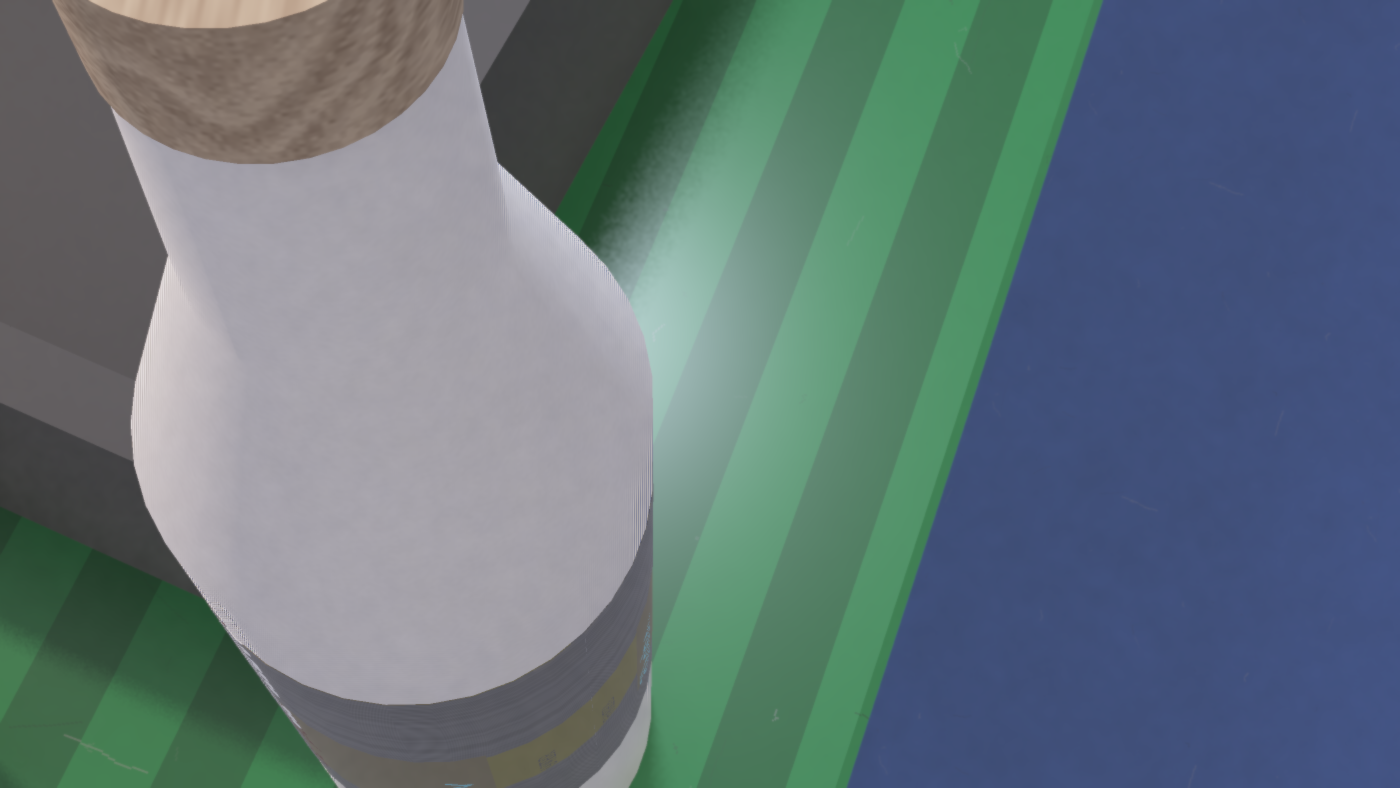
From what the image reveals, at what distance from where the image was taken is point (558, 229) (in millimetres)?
197

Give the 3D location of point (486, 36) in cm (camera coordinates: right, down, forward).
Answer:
(-3.6, -6.0, 30.9)

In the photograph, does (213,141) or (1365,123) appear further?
(1365,123)

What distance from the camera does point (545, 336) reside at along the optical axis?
0.18 metres

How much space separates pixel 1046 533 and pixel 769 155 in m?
0.88

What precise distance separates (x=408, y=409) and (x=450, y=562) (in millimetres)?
24

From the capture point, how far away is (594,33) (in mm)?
356

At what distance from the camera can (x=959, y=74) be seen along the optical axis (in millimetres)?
398

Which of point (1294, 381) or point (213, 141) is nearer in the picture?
point (213, 141)

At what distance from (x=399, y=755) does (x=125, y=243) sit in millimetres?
168

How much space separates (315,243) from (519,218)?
0.116ft

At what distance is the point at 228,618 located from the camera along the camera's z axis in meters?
0.21

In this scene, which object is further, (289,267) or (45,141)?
(45,141)

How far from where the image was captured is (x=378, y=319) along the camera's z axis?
6.34 inches

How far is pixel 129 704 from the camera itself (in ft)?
1.10

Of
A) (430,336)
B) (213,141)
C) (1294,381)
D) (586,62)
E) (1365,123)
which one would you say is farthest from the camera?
(1365,123)

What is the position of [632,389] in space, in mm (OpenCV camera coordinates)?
(-8, -1, 206)

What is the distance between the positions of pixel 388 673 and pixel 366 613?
0.02 m

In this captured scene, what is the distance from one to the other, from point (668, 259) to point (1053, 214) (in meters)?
1.00

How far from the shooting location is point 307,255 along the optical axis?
0.15m

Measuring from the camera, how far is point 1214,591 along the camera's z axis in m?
1.22

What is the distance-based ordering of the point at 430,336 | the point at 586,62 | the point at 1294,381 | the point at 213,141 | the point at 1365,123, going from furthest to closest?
the point at 1365,123
the point at 1294,381
the point at 586,62
the point at 430,336
the point at 213,141

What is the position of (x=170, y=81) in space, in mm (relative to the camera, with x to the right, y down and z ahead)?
(-37, -22, 127)
